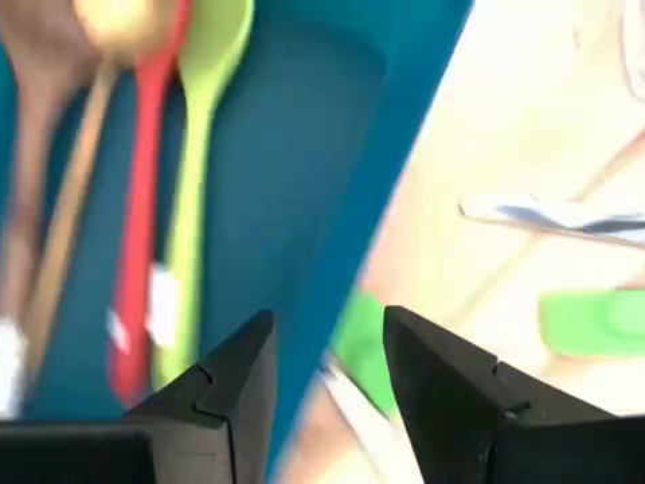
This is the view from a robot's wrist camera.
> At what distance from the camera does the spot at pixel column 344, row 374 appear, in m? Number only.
0.205
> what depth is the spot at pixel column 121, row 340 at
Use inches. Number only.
7.3
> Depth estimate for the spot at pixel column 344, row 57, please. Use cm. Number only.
20.3
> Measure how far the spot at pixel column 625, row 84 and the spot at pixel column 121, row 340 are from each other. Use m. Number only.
0.262
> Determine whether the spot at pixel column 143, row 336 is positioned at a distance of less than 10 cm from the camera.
No
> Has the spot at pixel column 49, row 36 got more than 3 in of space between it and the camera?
Yes
